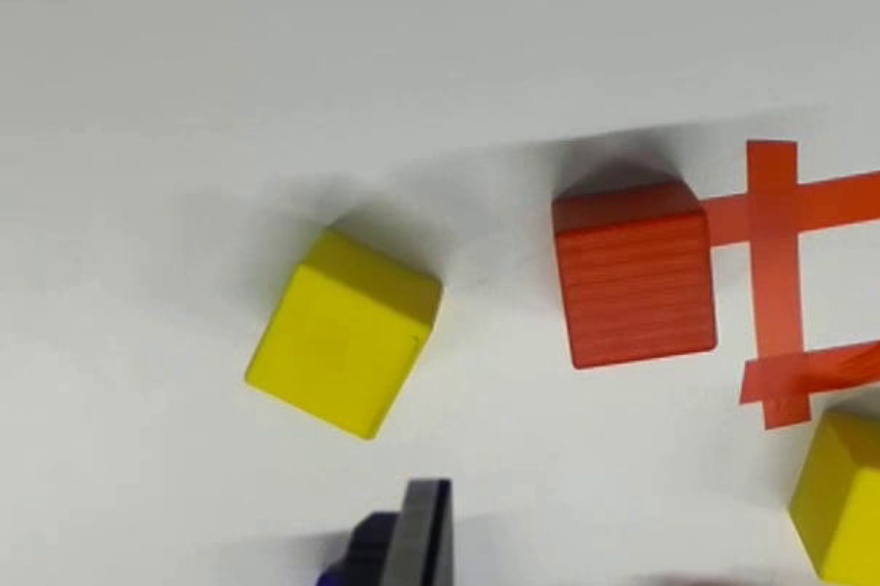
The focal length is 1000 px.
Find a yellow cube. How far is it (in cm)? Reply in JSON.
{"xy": [345, 340], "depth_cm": 33.5}
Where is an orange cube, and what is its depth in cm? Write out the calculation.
Position in the image: (642, 291)
Opposite edges: (625, 186), (649, 359)
Size in pixels = √((649 − 625)² + (359 − 186)²) = 175 px
Physical size ≈ 6.2 cm
Distance from the camera = focal length × physical size / size in pixels = 1000 × 6.2 / 175 = 35.4 cm
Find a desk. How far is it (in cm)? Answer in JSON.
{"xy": [28, 333], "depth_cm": 38.8}
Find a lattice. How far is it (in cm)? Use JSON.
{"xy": [777, 268], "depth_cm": 37.6}
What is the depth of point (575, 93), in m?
0.353
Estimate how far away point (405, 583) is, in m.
0.124
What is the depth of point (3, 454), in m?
0.408
